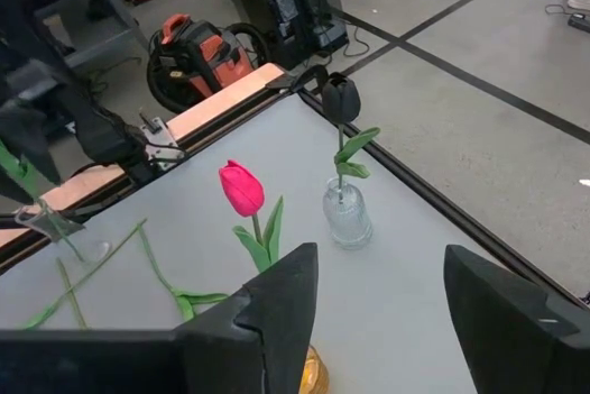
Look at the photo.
Figure out the distance from the fingertips to the long leaf at (x=272, y=235). I need it in millimetres. No need to be exact. Answer: 217
Distance the end effector must still advance to draw even with the red tulip at (x=241, y=185), in millimetres? No need to be exact. Answer: 167
Are the gripper fingertips closer than 100 mm to the narrower leaf at (x=247, y=243)? Answer: No
Please report the distance between the fingertips and the green stem at (x=254, y=218). I need it in millimetres. No need to be exact. Answer: 216
